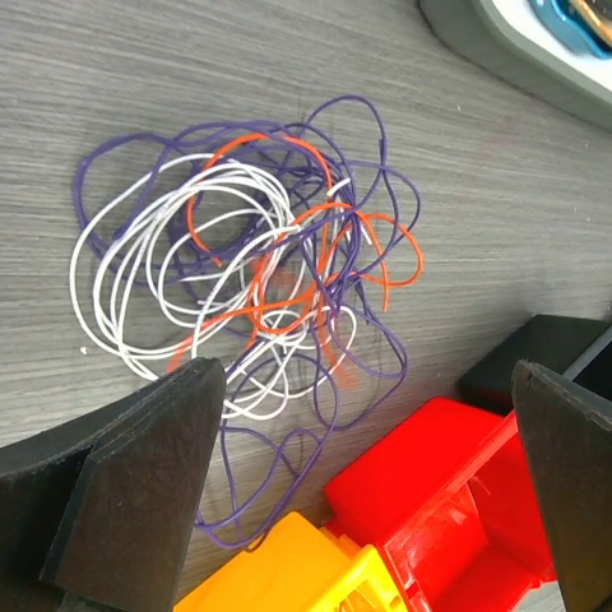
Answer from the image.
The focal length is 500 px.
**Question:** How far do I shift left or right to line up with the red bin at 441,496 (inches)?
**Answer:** Right 1.4 inches

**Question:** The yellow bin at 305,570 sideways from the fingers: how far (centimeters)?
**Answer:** Left 3.2 centimeters

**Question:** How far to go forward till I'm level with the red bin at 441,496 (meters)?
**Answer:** 0.006 meters

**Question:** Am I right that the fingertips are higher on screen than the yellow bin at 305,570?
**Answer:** Yes

